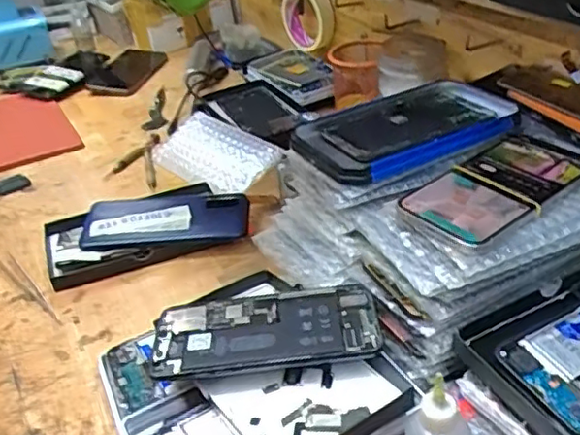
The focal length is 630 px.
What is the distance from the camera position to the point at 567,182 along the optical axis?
1.428 feet

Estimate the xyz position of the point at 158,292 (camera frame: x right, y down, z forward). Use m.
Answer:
(-0.118, 0.068, 0.565)

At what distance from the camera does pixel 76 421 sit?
45.0cm

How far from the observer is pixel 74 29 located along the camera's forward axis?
99.3cm

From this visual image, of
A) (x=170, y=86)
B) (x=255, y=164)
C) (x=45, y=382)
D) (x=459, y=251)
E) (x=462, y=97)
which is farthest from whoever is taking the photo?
(x=170, y=86)

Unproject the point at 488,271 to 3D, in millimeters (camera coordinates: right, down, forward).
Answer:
(124, 34, 391)

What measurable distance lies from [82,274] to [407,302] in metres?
0.307

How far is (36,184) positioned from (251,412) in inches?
17.74

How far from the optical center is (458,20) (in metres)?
0.672

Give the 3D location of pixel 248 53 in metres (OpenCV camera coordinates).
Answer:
(-0.064, -0.252, 0.966)

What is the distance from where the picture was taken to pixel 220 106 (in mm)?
842

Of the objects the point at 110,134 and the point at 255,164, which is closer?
the point at 255,164

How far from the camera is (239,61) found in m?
0.968

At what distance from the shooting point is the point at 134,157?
0.758m

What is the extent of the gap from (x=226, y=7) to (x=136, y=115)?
28.7 cm

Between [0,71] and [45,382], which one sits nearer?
[45,382]

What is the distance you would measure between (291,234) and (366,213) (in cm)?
8.1

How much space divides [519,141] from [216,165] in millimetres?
341

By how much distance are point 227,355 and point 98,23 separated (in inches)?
34.39

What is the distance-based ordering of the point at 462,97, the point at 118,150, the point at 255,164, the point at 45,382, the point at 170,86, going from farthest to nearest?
the point at 170,86, the point at 118,150, the point at 255,164, the point at 462,97, the point at 45,382

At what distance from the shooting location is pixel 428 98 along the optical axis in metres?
0.553

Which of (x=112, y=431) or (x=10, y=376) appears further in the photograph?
(x=10, y=376)

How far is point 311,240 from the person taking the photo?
500 millimetres
